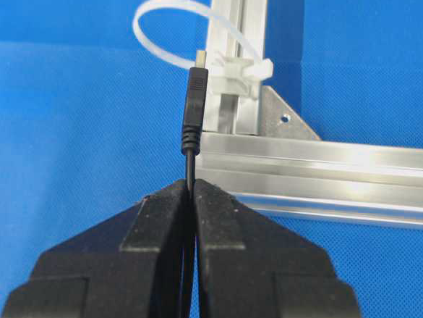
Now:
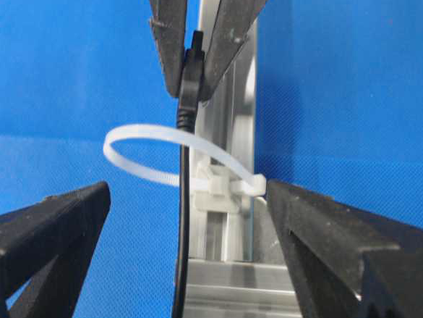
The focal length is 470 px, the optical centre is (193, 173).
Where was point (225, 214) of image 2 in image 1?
[237, 96]
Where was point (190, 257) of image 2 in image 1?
[205, 132]
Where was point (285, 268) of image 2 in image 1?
[287, 140]
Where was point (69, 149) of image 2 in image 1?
[101, 55]
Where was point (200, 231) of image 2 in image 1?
[214, 110]
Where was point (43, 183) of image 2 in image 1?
[79, 83]
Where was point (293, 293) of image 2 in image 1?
[294, 160]
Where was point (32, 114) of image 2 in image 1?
[70, 27]
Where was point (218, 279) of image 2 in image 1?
[229, 149]
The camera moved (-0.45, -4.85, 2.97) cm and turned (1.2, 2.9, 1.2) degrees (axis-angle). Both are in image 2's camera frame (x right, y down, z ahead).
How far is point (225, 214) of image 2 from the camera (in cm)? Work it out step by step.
In image 1: (237, 96)
Lens distortion: small
Without the rotation = (237, 96) rotated by (-1.2, -2.9, -1.2) degrees = (211, 106)
Disparity in y = 106 - 214 = -108 px
Pixels from centre = 106 - 173 = -67 px
Depth = (focal length * move down - pixels from centre * move ahead) / disparity = (470 * (-4.85) - (-67) * 2.97) / (-108) = (-2279.5 - (-198.99)) / (-108) = -2080.51 / (-108) = 19.3 cm
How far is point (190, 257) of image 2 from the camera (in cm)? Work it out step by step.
In image 1: (205, 132)
Lens distortion: small
Without the rotation = (205, 132) rotated by (-1.2, -2.9, -1.2) degrees = (180, 142)
Disparity in y = 142 - 257 = -115 px
Pixels from centre = 142 - 173 = -31 px
Depth = (focal length * move down - pixels from centre * move ahead) / disparity = (470 * (-4.85) - (-31) * 2.97) / (-115) = (-2279.5 - (-92.07)) / (-115) = -2187.43 / (-115) = 19.0 cm
